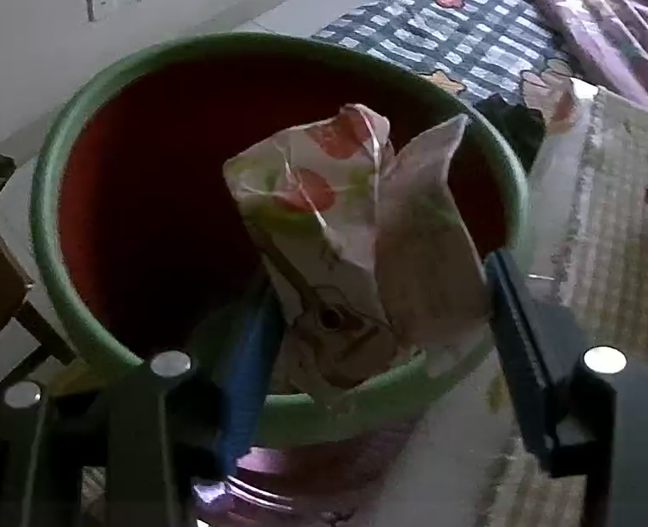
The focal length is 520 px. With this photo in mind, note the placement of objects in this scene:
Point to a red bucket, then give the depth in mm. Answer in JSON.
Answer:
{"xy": [140, 210], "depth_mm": 320}

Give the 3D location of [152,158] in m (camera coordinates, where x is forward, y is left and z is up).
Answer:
(0.312, 0.109, 0.062)

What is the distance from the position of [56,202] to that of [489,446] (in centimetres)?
22.6

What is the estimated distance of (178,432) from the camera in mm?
77

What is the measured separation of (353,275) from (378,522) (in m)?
0.155

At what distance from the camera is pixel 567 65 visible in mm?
984

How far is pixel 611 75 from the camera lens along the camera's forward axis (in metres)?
0.913

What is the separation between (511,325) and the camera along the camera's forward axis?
94 millimetres

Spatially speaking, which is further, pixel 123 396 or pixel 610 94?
pixel 610 94

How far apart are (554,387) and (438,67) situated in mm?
946

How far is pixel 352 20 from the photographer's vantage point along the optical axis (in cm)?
97.8

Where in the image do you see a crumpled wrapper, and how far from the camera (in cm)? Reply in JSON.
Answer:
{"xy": [351, 227], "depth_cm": 10.6}

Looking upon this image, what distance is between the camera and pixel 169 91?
0.295 meters

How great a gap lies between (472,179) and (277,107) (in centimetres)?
13.7

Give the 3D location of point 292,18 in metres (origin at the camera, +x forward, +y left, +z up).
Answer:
(1.852, 0.138, 0.935)

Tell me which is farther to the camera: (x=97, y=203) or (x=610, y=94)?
(x=610, y=94)

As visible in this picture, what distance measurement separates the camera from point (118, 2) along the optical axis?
1333mm

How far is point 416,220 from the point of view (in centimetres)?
10.6

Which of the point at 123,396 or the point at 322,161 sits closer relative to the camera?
the point at 123,396
